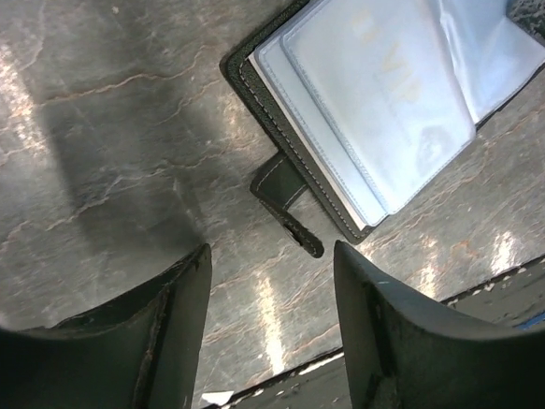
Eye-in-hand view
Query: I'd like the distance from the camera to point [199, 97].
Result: about 128 millimeters
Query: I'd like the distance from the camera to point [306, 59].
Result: about 130 millimeters
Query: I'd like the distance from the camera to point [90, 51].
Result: about 110 millimeters
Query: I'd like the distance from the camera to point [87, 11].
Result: about 106 millimeters
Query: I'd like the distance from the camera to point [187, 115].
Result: about 128 millimeters
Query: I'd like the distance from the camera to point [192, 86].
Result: about 125 millimeters
